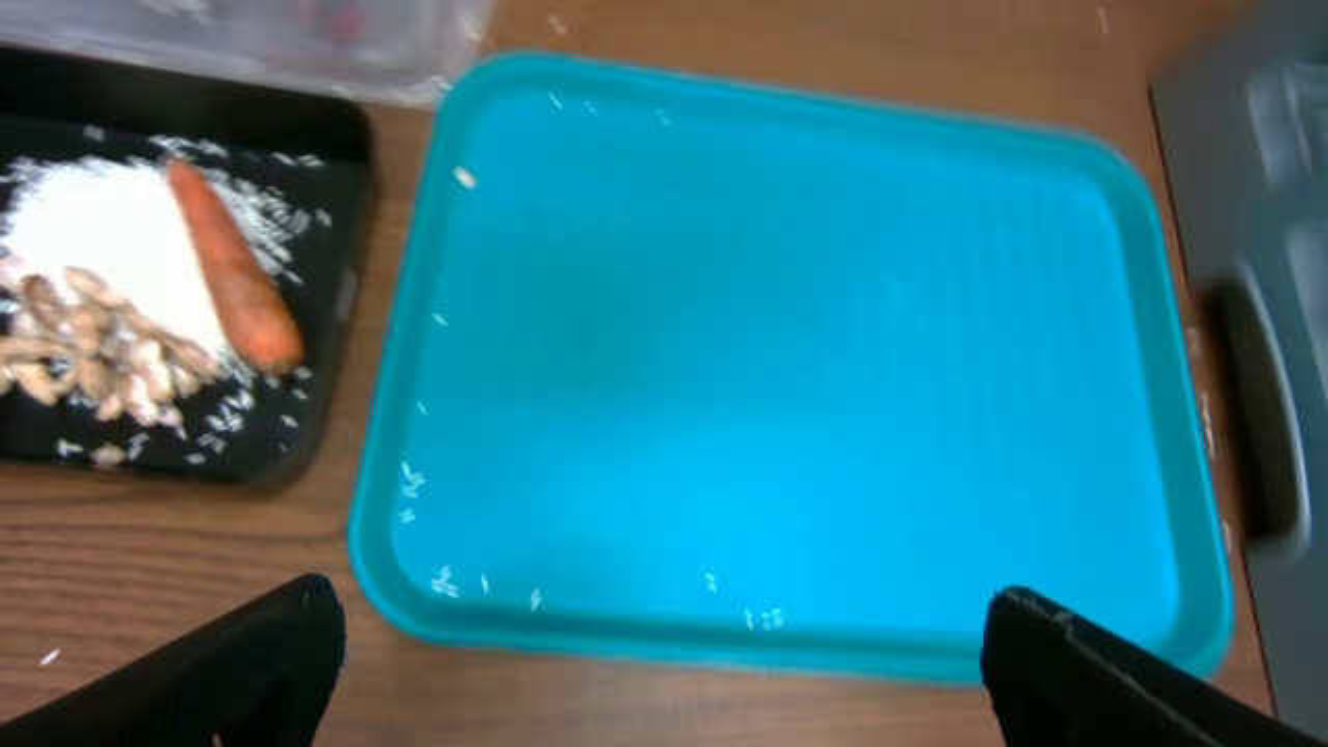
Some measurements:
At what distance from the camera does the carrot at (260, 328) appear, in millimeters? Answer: Approx. 295 mm.
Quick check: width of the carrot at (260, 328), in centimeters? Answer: Approx. 2.2 cm.
